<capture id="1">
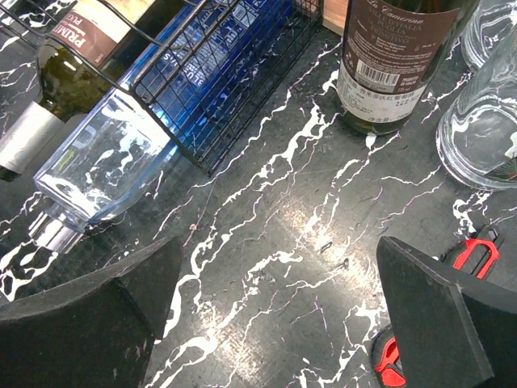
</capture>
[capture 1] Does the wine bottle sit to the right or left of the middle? right
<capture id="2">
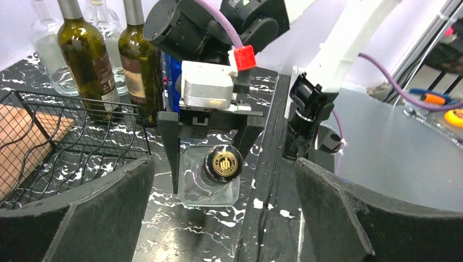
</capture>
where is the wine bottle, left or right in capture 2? left
